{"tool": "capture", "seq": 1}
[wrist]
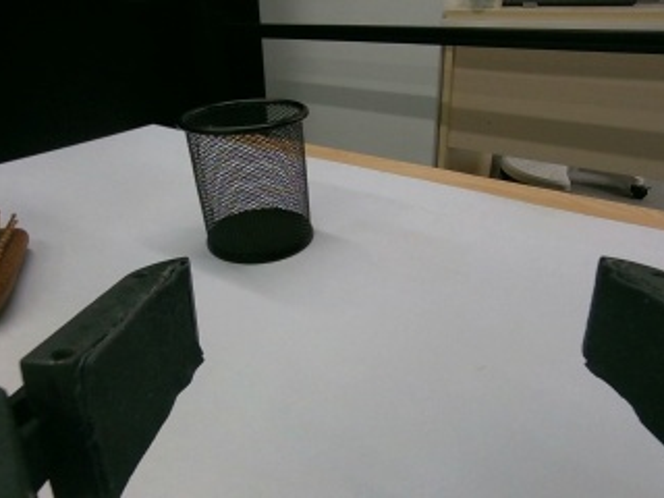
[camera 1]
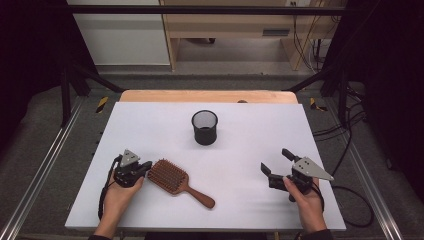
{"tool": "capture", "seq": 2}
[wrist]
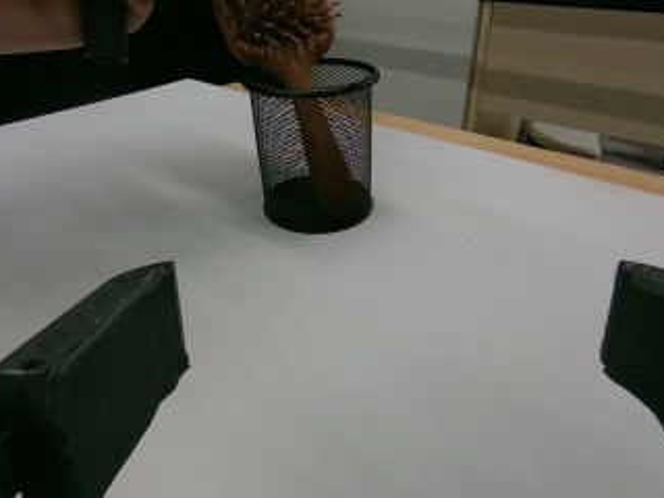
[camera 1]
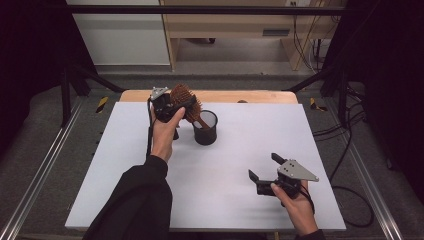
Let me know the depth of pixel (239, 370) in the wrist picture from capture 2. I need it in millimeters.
217
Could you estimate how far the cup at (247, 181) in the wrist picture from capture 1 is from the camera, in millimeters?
301
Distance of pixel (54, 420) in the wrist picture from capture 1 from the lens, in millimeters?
62
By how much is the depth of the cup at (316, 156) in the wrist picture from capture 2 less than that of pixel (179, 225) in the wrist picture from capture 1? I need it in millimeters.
99
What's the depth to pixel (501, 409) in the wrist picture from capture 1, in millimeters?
203
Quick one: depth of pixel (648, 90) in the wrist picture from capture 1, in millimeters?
1134
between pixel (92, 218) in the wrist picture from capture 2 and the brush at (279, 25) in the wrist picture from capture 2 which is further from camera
pixel (92, 218) in the wrist picture from capture 2
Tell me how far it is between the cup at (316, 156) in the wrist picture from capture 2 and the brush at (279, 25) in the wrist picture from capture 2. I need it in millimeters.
89
